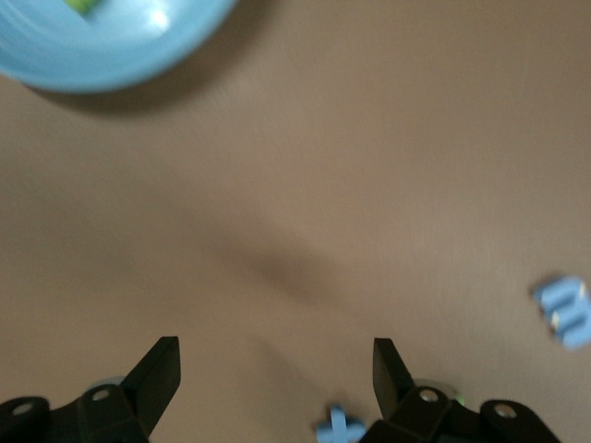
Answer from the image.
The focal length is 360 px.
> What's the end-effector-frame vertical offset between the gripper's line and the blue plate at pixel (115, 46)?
15.8 centimetres up
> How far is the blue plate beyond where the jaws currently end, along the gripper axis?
roughly 4.5 centimetres
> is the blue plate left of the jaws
yep
